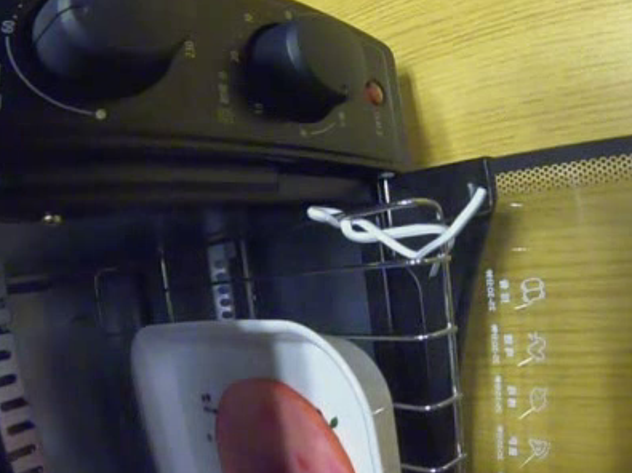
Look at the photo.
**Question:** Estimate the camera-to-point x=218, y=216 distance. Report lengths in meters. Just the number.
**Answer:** 0.160

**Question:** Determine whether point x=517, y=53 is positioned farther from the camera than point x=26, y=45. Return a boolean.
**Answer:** true

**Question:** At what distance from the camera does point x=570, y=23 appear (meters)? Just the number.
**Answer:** 0.182

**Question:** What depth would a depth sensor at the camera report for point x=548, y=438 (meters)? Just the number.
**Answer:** 0.177

